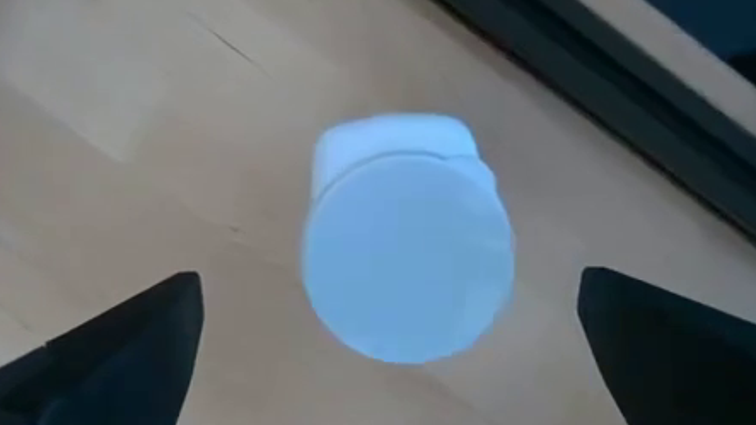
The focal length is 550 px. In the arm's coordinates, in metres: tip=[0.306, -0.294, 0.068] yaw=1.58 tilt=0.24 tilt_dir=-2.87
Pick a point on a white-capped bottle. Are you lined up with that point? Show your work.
White-capped bottle: at (410, 260)
Going straight down, the gripper lands at: (393, 295)
Gap right in the image: about 0.002 m
Gap up in the image: about 0.011 m
Image right, in the arm's axes = (cos(yaw), sin(yaw)) = (cos(1.58), sin(1.58)) = (-0.009, 1.000)
Image up, in the arm's axes = (-sin(yaw), cos(yaw)) = (-1.000, -0.009)
Move = gap right * image right + gap up * image up = 0.002 * (-0.009, 1.000) + 0.011 * (-1.000, -0.009) = (-0.011, 0.002) m
Goal = tip + move = (0.306, -0.294) + (-0.011, 0.002) = (0.295, -0.292) m
Distance to move = sqrt((-0.011)^2 + 0.002^2) = 0.011 m
Lined up (within 0.02 m)? 0.011 < 0.02, so yes
